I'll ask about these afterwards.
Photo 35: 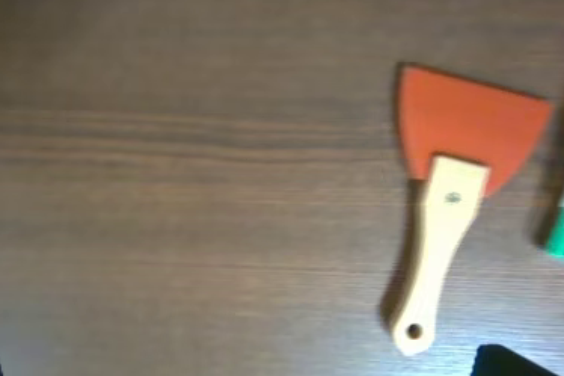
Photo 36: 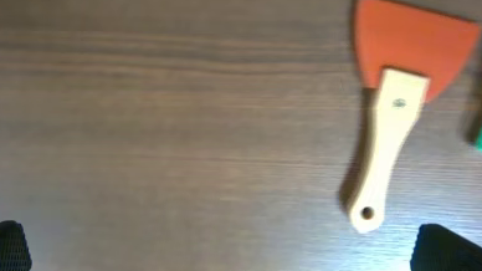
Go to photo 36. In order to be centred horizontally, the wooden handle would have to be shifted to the left.
